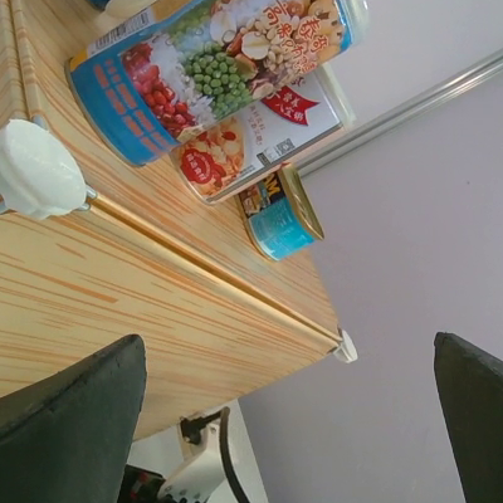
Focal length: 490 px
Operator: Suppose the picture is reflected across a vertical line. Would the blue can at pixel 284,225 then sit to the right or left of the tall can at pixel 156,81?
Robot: left
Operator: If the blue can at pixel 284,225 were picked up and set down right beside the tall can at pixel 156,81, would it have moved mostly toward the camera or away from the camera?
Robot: toward the camera
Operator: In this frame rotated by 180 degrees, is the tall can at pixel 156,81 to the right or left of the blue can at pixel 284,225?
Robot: right
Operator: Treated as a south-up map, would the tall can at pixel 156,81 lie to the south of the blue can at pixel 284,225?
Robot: yes
